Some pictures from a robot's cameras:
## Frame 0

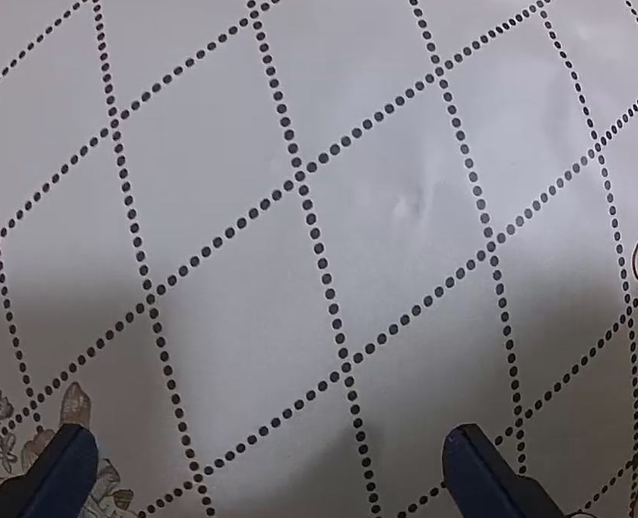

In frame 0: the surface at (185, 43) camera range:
155 mm.
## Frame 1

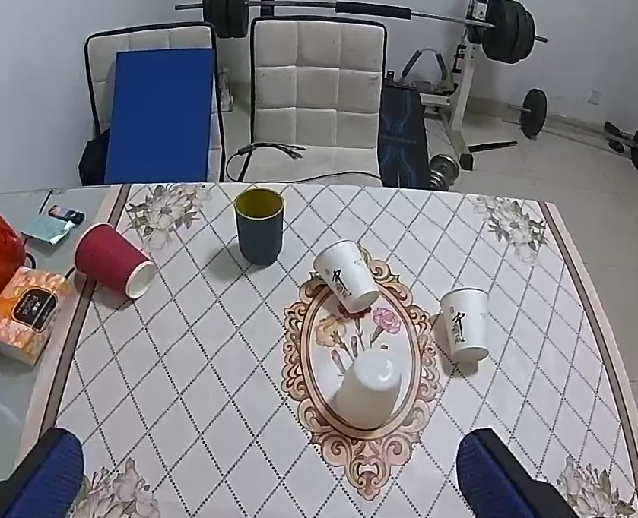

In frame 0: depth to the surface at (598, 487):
158 mm.
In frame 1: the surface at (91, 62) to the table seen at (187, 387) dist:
1152 mm.
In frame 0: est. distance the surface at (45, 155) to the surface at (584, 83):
218 mm.
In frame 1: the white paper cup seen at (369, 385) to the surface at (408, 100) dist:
2050 mm.
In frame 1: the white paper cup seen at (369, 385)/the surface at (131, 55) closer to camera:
The white paper cup seen at (369, 385).
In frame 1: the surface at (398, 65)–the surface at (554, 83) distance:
1054 mm.
